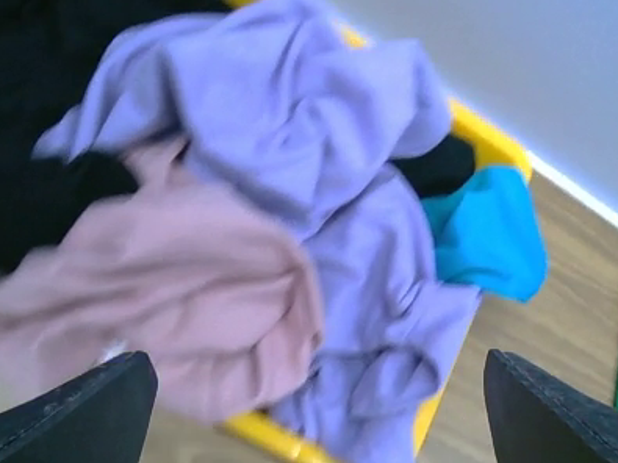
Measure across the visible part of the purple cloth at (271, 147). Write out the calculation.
Actual span ≈ 22.3 cm
Edge pixels: (159, 22), (456, 354)
Span in the image = sqrt((456 - 159)^2 + (354 - 22)^2) = 445 px
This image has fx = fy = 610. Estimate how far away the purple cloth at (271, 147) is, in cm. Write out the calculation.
Distance = focal length * actual span / span in the image = 610 * 22.3 / 445 = 30.6 cm
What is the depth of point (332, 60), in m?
0.296
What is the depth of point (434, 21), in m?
0.410
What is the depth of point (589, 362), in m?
0.460
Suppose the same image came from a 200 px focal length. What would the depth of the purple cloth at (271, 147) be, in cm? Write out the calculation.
Distance = focal length * actual span / span in the image = 200 * 22.3 / 445 = 10.0 cm
